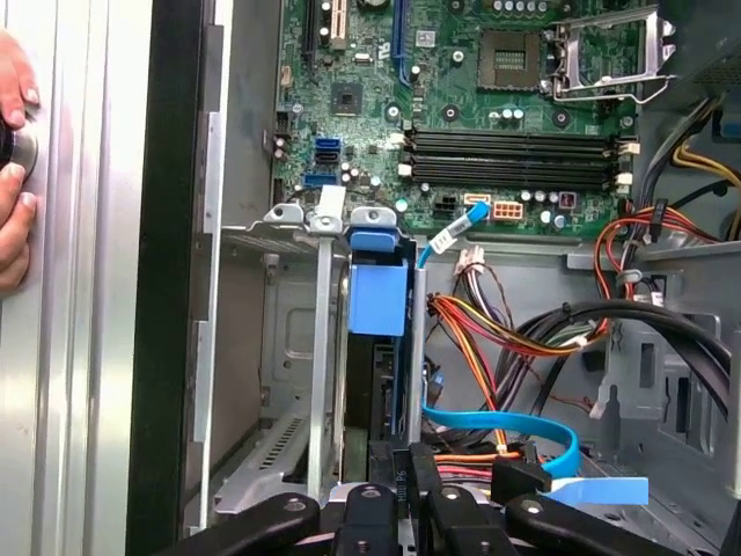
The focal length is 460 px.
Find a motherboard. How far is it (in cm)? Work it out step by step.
Position in the image: (420, 104)
Opposite edges: (277, 114), (634, 119)
Apparent span = sqrt((634 - 277)^2 + (119 - 114)^2) = 357 px
Actual span: about 23.9 cm
Depth = focal length * actual span / apparent span = 460 * 23.9 / 357 = 30.8 cm
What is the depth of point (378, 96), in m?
0.31
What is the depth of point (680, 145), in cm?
28.7
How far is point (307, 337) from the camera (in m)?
0.33
